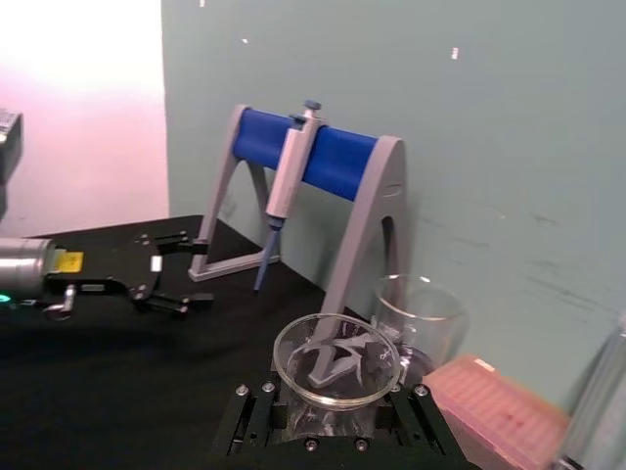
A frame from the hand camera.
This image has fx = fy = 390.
How far from the camera would you say the stand @ x=368, y=211 is in centimetres? No need to be exact.
Roughly 38 centimetres.
How far from the camera would you say the spot at x=287, y=232 is in centimetres? No need to be exact.
Roughly 69 centimetres.
How far from the camera would you say the spot at x=619, y=103 is in centimetres? No need to be exact.
Roughly 30 centimetres.
How far from the camera would you say the flask @ x=337, y=358 is in centimetres? No need to be exact.
Roughly 17 centimetres.
How far from the camera would you say the spot at x=576, y=81 is in centimetres? No need to be exact.
Roughly 32 centimetres.
How far from the camera would you say the spot at x=67, y=302 is in centimetres? No need to be exact.
Roughly 34 centimetres.
Pick the nearer of the spot at x=60, y=328 and the spot at x=515, y=405.
The spot at x=515, y=405.
distance from the stand @ x=368, y=211 to the flask @ x=337, y=358 in centimetres? No need to be exact.
Roughly 23 centimetres.
